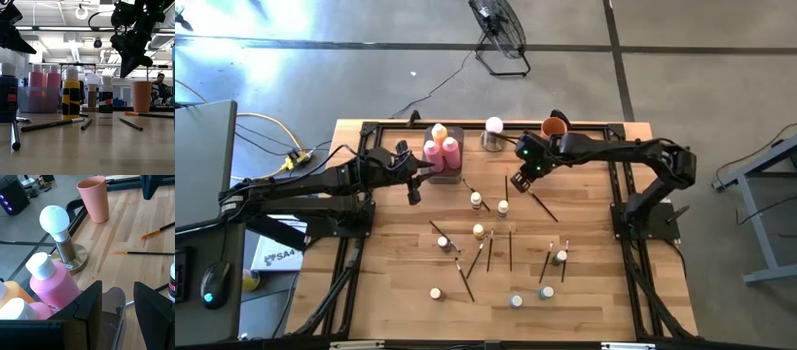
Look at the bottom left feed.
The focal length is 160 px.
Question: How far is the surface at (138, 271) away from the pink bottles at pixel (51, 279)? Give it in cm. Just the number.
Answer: 21.1

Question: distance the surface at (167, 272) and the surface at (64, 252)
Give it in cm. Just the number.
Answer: 23.1

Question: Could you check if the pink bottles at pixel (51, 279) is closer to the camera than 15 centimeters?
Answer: no

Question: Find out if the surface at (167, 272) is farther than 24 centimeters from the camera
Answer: yes

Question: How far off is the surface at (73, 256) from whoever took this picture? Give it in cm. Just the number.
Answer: 39.2

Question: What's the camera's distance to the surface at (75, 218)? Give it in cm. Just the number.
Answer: 55.9

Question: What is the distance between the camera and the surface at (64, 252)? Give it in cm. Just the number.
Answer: 37.5

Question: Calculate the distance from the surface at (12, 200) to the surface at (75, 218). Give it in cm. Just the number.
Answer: 305.8

